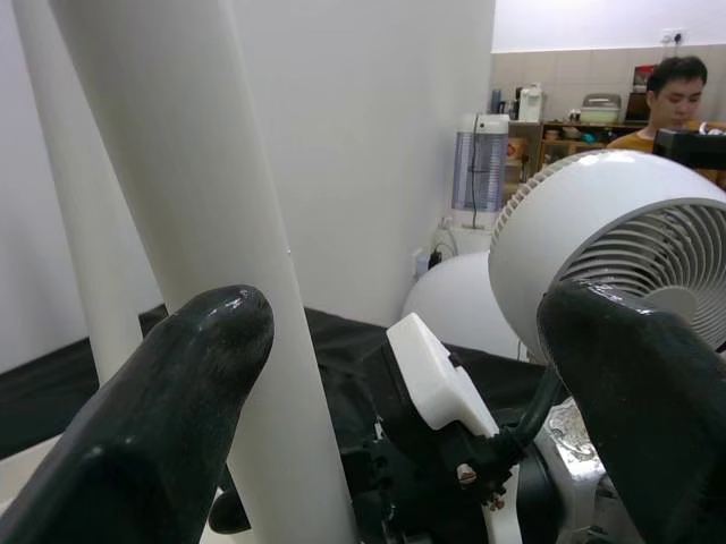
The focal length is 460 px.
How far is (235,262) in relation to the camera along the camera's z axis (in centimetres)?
10.0

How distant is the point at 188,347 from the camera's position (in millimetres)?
68

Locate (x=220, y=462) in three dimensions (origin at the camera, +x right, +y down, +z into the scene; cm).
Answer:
(-2.4, 3.1, 7.4)

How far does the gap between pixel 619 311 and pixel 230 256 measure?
0.249ft

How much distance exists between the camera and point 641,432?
0.069 m

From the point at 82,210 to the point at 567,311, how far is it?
242mm

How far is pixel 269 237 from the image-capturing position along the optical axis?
0.105 meters

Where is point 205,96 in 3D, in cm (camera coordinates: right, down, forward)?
(-3.2, -3.4, 8.9)

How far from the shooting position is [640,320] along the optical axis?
73 millimetres

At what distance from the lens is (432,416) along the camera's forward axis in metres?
0.137

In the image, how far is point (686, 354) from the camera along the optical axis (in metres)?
0.065

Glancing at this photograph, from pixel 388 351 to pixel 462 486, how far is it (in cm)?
5.1

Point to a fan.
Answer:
[617,244]

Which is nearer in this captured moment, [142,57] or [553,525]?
[142,57]

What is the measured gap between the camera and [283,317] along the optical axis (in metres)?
0.111

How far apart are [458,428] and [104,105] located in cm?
12.2

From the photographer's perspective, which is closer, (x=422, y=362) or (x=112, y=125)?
(x=112, y=125)
